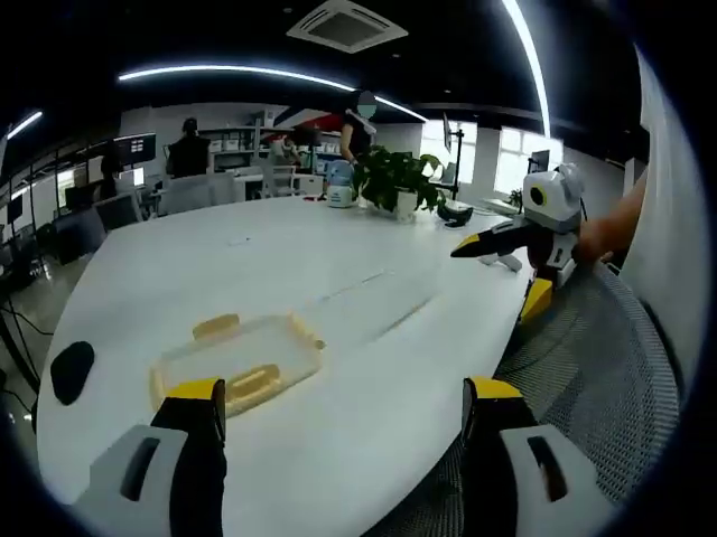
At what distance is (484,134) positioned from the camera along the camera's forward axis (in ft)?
14.863

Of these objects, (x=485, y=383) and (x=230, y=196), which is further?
(x=230, y=196)

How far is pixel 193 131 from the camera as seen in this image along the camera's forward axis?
1.717m

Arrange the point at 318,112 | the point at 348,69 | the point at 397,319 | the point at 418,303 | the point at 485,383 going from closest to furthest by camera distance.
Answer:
the point at 485,383
the point at 397,319
the point at 418,303
the point at 348,69
the point at 318,112

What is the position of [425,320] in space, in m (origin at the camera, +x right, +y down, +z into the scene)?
(0.103, 0.071, 0.327)

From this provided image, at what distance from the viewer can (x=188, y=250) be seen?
0.485 m

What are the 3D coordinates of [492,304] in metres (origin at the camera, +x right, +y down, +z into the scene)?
(0.253, 0.061, 0.378)

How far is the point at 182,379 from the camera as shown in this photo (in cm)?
18.2

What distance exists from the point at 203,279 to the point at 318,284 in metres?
0.217

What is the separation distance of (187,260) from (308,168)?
4175 mm

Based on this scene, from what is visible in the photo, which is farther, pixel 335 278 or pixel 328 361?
pixel 335 278

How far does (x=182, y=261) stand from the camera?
0.429 m

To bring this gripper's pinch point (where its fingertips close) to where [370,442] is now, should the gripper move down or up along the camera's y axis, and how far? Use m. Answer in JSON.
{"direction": "down", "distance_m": 0.093}

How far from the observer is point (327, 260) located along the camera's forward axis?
49.4 cm

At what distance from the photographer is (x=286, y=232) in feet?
2.130

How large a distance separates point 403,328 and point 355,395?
0.129 meters

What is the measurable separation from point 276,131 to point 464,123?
15.870 feet

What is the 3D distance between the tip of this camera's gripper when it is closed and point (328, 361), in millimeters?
133

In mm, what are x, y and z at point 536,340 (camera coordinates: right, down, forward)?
(277, 106, 270)

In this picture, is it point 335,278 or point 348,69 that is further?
point 348,69

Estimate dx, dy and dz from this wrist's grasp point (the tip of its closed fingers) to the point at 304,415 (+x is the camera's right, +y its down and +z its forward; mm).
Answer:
(-42, 78, 56)

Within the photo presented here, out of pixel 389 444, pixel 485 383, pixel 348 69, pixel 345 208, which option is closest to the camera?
pixel 485 383

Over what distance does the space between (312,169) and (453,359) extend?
174.88 inches

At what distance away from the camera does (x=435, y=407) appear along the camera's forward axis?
0.194m

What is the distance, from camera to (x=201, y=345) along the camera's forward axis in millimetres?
234

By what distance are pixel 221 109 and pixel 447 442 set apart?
21.656 feet

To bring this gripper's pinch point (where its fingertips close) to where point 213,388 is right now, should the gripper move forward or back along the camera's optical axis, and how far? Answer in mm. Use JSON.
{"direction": "back", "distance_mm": 42}
